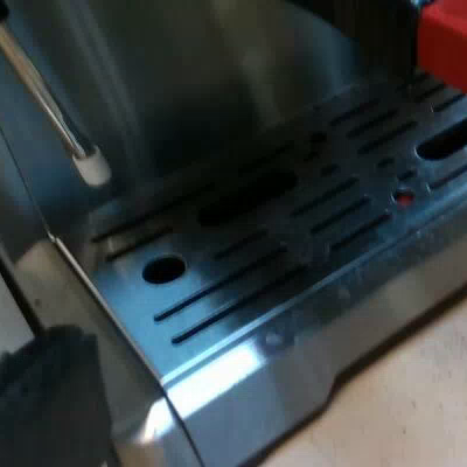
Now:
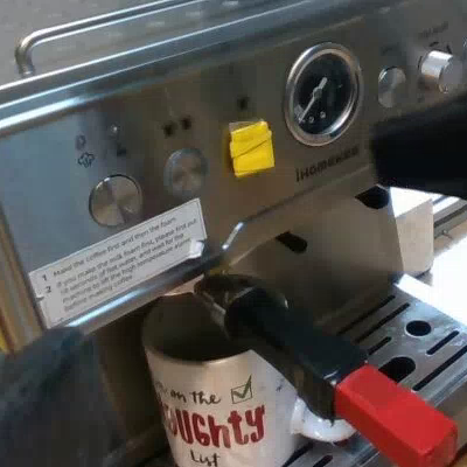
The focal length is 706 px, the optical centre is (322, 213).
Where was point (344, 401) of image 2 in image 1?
[435, 30]
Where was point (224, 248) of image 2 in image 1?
out of view
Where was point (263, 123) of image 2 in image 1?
out of view
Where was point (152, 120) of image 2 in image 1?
out of view
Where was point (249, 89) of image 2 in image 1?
out of view
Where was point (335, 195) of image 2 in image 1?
out of view
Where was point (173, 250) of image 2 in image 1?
out of view
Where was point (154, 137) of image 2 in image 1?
out of view
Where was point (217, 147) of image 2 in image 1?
out of view
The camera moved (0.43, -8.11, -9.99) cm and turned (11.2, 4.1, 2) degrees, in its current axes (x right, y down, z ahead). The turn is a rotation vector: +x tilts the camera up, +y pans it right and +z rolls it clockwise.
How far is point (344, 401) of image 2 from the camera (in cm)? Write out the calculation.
Match in image 1: (435, 30)
Lens distortion: small
Without the rotation = (435, 30) rotated by (-11.2, -4.1, -2) degrees = (377, 170)
Parallax in y = 170 - 401 = -231 px
Pixels from centre = 170 - 213 = -43 px
Depth = (focal length · move down - pixels from centre · move ahead) / parallax = (706 · (-8.11) - (-43) · (-9.99)) / (-231) = (-5725.66 - 429.57) / (-231) = -6155.23 / (-231) = 26.6 cm
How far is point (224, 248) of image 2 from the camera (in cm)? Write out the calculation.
Match in image 1: out of view, so can't triangulate
Depth ≈ 30.2 cm
